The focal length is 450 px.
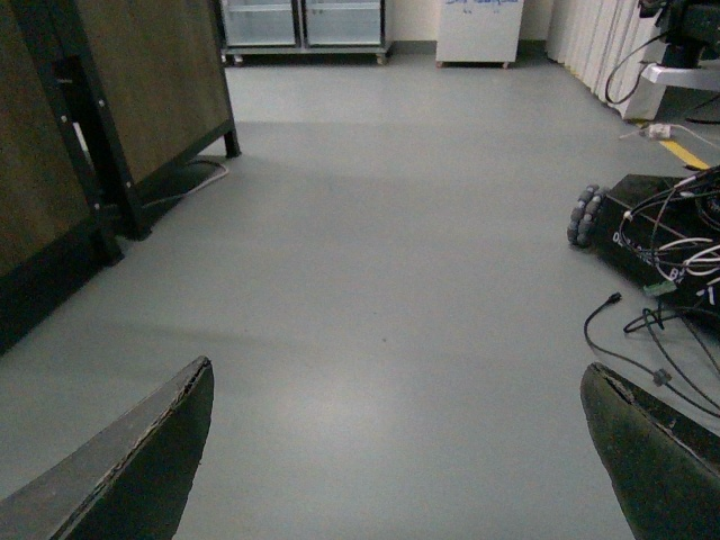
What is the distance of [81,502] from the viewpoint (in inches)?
2.38

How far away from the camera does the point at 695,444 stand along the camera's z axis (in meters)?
0.072

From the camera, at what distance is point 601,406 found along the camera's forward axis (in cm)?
9.2

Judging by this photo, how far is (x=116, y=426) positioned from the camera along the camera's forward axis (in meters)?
0.075

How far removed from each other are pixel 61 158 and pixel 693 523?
116.9cm

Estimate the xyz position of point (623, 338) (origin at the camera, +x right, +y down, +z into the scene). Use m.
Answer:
(0.514, 0.122, 0.867)

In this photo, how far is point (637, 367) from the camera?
0.791 m

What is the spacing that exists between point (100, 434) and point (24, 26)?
3.676 feet

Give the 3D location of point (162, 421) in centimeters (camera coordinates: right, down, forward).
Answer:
(-3.4, 2.5, 7.7)

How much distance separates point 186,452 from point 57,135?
3.636 feet

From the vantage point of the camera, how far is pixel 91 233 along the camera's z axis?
106.3 centimetres

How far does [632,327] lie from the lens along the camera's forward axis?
88.1 cm

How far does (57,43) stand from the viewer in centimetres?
93.5

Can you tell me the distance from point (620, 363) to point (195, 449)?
34.69 inches

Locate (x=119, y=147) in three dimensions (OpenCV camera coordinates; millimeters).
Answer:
(-605, -321, 1118)

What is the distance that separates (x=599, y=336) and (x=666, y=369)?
12.3cm

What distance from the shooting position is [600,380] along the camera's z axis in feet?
0.305
